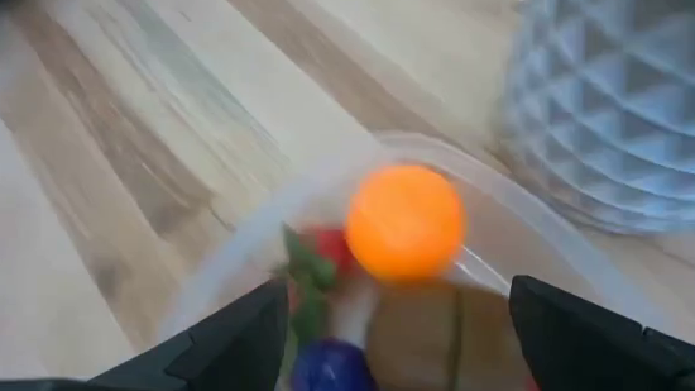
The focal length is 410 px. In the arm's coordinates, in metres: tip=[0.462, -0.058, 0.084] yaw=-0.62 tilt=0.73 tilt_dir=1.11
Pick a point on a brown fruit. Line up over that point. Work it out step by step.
Brown fruit: at (442, 349)
Spot straight below the gripper: (407, 316)
Error right in the image ≈ 0.012 m
Error up in the image ≈ -0.012 m
Image right, in the arm's axes = (cos(yaw), sin(yaw)) = (cos(-0.62), sin(-0.62)) = (0.814, -0.581)
Image up, in the arm's axes = (-sin(yaw), cos(yaw)) = (0.581, 0.814)
Move = error right · image right + error up · image up = 0.012 · (0.814, -0.581) + (-0.012) · (0.581, 0.814) = (0.003, -0.017) m
Target = tip + move = (0.462, -0.058) + (0.003, -0.017) = (0.465, -0.075) m
Length of the move = √(0.003² + (-0.017)²) = 0.017 m
Already lined up (within 0.02 m)? 0.017 < 0.02, so yes
